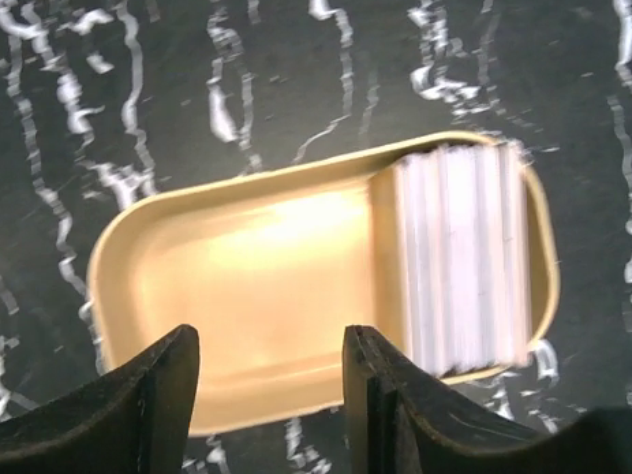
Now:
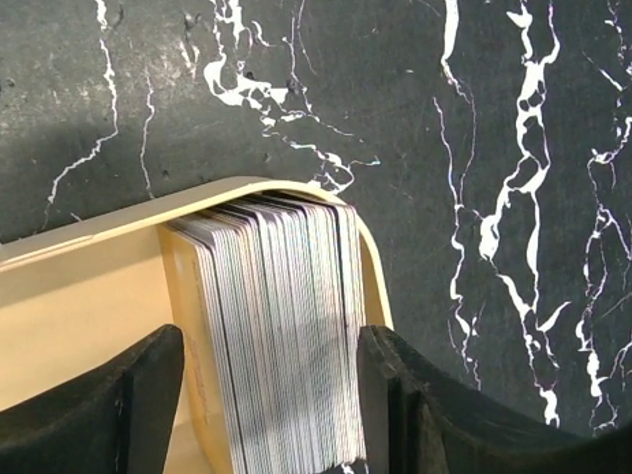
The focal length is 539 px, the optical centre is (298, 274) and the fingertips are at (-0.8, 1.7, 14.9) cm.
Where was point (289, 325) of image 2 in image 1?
[461, 226]
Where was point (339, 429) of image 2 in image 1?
[498, 329]
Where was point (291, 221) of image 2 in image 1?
[467, 151]
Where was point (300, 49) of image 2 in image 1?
[489, 59]
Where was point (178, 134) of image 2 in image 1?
[391, 118]
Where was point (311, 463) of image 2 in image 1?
[471, 357]
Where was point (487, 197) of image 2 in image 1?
out of view
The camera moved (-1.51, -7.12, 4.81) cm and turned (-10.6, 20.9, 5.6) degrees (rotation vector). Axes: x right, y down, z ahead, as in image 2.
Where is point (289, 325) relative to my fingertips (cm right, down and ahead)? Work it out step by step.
Match in image 1: (461, 226)
Lens distortion: small
Without the rotation = (461, 226) rotated by (10.6, -20.9, -5.6) degrees = (251, 119)
Parallax in y = 119 - 325 = -206 px
Pixels from centre = 119 - 274 = -155 px
Depth = (focal length * move down - pixels from centre * move ahead) / parallax = (539 * (-7.12) - (-155) * 4.81) / (-206) = (-3837.68 - (-745.55)) / (-206) = -3092.13 / (-206) = 15.0 cm
Right of the camera = (x - centre x) * depth / focal length = (289 - 298) * 15.0 / 539 = -0.3 cm
Down from the camera = (y - centre y) * depth / focal length = (325 - 274) * 15.0 / 539 = 1.4 cm
From the fingertips = (right, down, depth) - fingertips = (-0.3, 1.4, 15.0) - (-0.8, 1.7, 14.9) = (0.5, -0.3, 0.1) cm
Would the fingertips close on that exact spot? yes
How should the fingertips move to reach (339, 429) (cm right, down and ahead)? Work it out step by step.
Match in image 1: (498, 329)
Lens distortion: small
Without the rotation = (498, 329) rotated by (10.6, -20.9, -5.6) degrees = (292, 219)
Parallax in y = 219 - 429 = -210 px
Pixels from centre = 219 - 274 = -55 px
Depth = (focal length * move down - pixels from centre * move ahead) / parallax = (539 * (-7.12) - (-55) * 4.81) / (-210) = (-3837.68 - (-264.55)) / (-210) = -3573.13 / (-210) = 17.0 cm
Right of the camera = (x - centre x) * depth / focal length = (339 - 298) * 17.0 / 539 = 1.3 cm
Down from the camera = (y - centre y) * depth / focal length = (429 - 274) * 17.0 / 539 = 4.9 cm
From the fingertips = (right, down, depth) - fingertips = (1.3, 4.9, 17.0) - (-0.8, 1.7, 14.9) = (2.1, 3.2, 2.1) cm
Would the fingertips close on that exact spot? no
